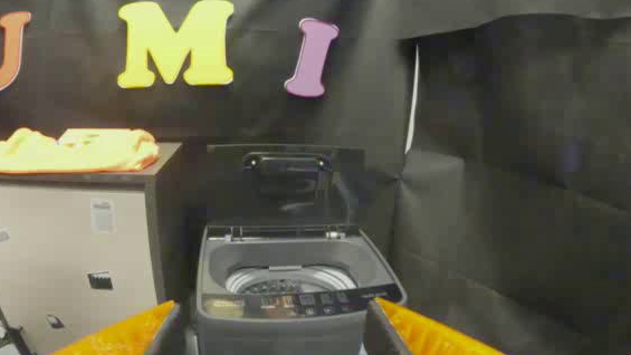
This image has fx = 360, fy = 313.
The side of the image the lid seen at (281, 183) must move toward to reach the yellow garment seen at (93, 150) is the left.
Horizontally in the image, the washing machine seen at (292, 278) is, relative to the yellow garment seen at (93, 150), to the right.
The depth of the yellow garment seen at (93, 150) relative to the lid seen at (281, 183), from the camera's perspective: closer.
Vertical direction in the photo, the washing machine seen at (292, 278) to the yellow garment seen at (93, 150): up.
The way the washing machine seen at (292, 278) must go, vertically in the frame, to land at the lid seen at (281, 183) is up.
